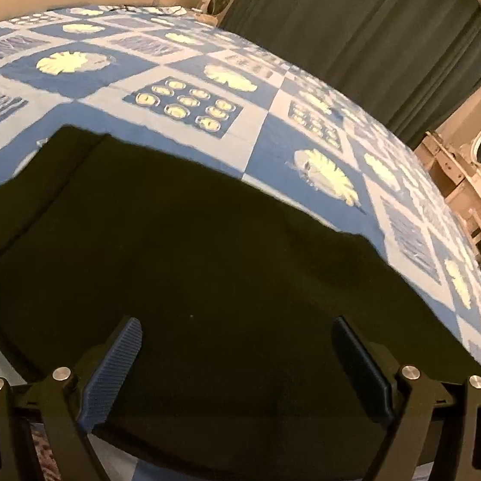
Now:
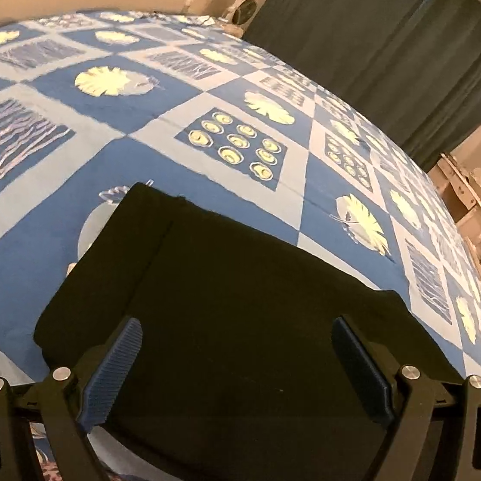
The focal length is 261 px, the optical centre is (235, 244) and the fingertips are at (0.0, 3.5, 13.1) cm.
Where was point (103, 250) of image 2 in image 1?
[23, 174]
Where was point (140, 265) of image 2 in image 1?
[51, 184]
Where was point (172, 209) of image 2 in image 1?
[92, 141]
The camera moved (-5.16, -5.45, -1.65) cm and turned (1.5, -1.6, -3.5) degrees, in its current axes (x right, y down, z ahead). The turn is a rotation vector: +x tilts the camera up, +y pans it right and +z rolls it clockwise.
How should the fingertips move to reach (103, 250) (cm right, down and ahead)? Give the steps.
In image 1: (23, 174)
Lens distortion: too large to triangulate
Depth ≈ 15.0 cm
Right of the camera ≈ -8.3 cm
Down from the camera ≈ 0.4 cm
From the fingertips = (right, down, depth) - fingertips = (-8.3, 0.4, 15.0) - (0.0, 3.5, 13.1) = (-8.3, -3.1, 1.9) cm
Between the fingers? no
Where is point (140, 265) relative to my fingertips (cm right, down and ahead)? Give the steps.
In image 1: (51, 184)
Lens distortion: too large to triangulate
Depth ≈ 15.8 cm
Right of the camera ≈ -6.0 cm
Down from the camera ≈ 1.3 cm
From the fingertips = (right, down, depth) - fingertips = (-6.0, 1.3, 15.8) - (0.0, 3.5, 13.1) = (-6.0, -2.2, 2.7) cm
Between the fingers? no
